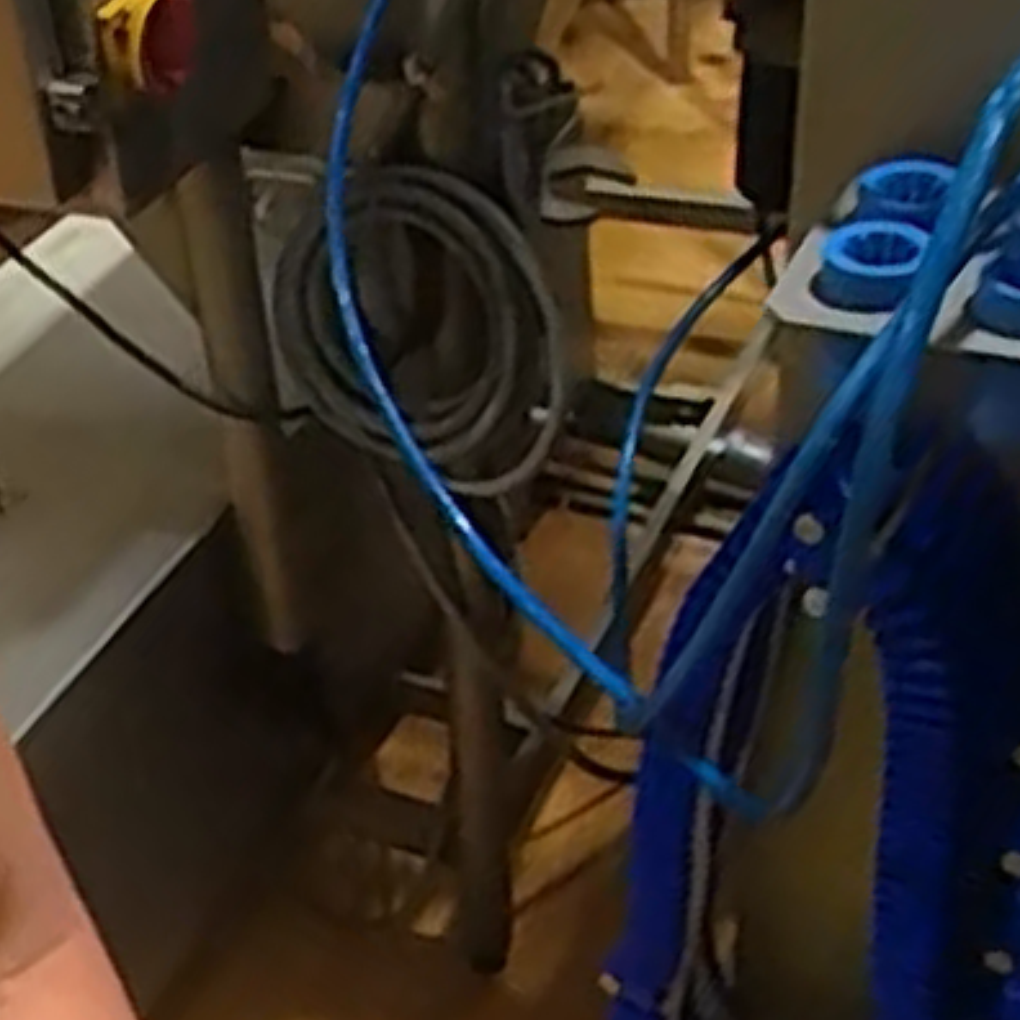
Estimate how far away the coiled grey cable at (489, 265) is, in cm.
116.8
